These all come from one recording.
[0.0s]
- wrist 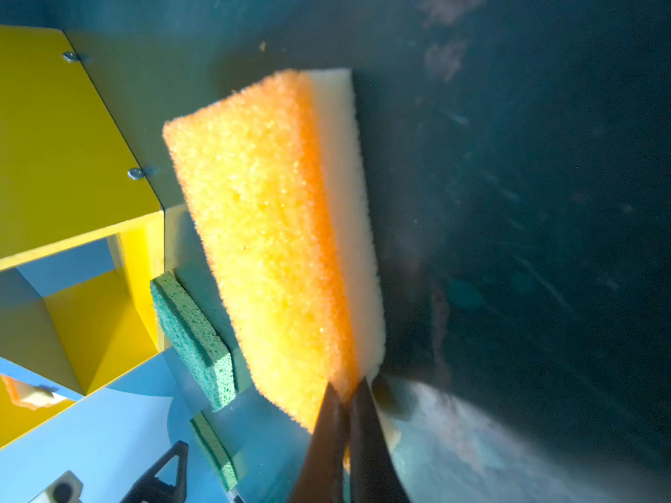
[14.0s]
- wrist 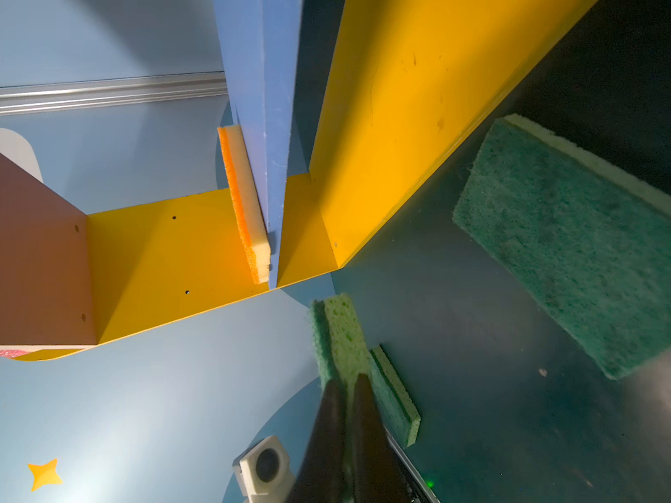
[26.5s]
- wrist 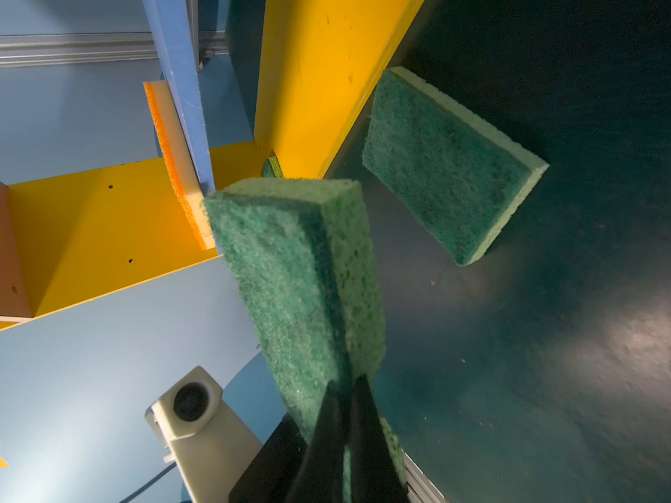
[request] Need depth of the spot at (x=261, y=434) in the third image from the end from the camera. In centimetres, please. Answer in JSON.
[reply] {"answer_cm": 27.3}
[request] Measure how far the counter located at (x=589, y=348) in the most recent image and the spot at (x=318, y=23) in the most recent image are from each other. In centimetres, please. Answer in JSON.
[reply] {"answer_cm": 29.5}
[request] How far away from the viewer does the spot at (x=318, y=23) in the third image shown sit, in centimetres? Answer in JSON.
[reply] {"answer_cm": 24.1}
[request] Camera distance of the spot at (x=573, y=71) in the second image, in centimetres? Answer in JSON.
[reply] {"answer_cm": 12.8}
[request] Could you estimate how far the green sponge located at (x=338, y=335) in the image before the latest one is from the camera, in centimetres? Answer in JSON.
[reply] {"answer_cm": 11.3}
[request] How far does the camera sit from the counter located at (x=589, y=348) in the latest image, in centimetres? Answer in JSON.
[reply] {"answer_cm": 14.5}
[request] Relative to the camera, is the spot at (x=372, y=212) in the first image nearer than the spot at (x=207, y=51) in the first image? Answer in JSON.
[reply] {"answer": true}
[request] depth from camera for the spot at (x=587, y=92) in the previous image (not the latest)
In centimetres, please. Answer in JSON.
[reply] {"answer_cm": 12.5}
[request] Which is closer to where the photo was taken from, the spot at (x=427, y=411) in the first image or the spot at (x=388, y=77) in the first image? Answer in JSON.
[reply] {"answer": "spot at (x=388, y=77) in the first image"}
